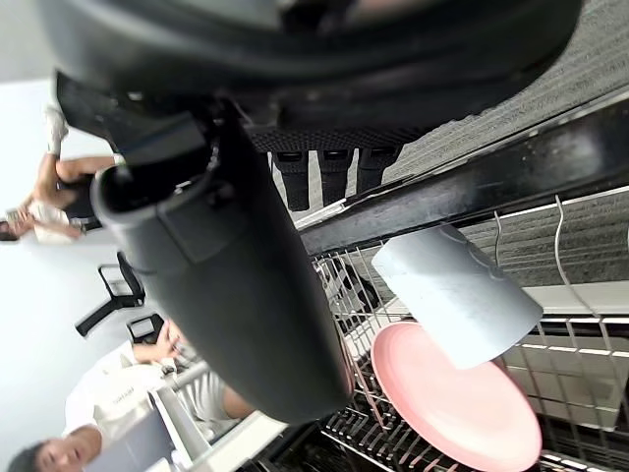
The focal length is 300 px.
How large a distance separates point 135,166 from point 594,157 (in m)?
0.141

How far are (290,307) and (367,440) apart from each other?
1.637 feet

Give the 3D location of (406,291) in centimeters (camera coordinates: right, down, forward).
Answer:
(7.1, 4.1, 24.4)

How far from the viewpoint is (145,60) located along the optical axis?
41 millimetres

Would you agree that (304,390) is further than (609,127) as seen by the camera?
No

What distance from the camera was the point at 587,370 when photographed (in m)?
0.383

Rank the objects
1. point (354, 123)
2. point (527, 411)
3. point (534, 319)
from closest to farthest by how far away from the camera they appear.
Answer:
point (354, 123), point (534, 319), point (527, 411)

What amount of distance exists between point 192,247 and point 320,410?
59 mm

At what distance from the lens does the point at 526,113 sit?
1.969 feet

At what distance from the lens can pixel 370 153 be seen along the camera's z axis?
11.1cm

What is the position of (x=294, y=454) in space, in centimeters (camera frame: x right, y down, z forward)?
(-4.2, 35.6, 49.8)

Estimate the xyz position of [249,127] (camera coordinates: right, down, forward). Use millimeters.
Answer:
(-14, -23, 59)

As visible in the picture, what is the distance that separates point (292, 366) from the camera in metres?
0.071

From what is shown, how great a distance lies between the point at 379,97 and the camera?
0.051 metres

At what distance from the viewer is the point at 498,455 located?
32.5 centimetres

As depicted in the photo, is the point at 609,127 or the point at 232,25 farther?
the point at 609,127

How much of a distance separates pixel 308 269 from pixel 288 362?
0.87 inches

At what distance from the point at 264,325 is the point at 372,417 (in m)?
0.512

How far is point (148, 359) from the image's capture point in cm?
137.2

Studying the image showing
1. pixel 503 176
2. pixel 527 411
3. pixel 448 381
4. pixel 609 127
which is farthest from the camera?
pixel 448 381

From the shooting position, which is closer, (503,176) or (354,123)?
(354,123)

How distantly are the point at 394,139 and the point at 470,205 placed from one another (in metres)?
0.073

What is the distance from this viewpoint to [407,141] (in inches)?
3.78
